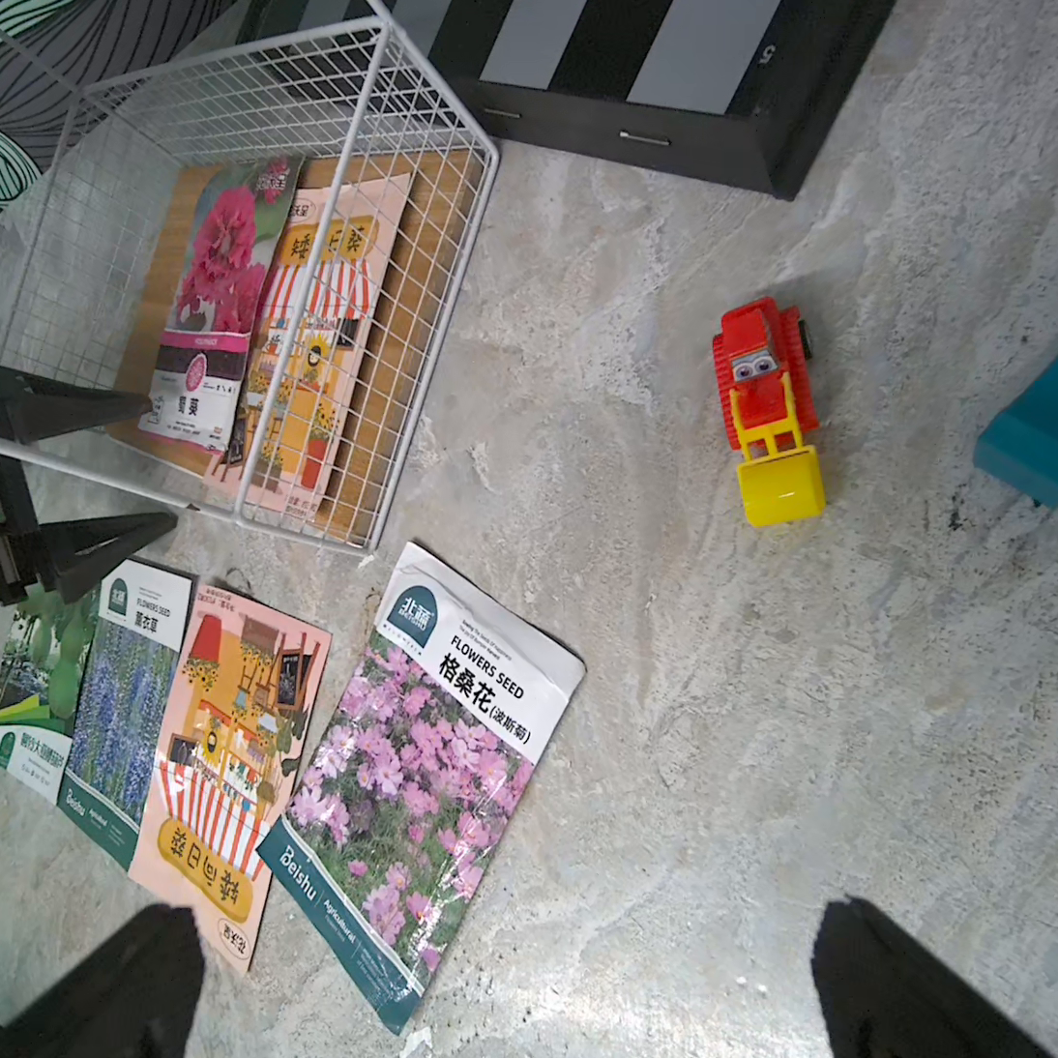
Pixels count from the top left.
Prompt: I need to know whether the toy car at [764, 387] is too wide for fingers that open to 60 millimeters. Is it? Return JSON.
Response: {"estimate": false}

Prompt: Which way should someone move the toy car at [764, 387] so it appears centred left-to-right in the photo, with the camera unchanged? Return JSON.
Response: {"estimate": "left"}

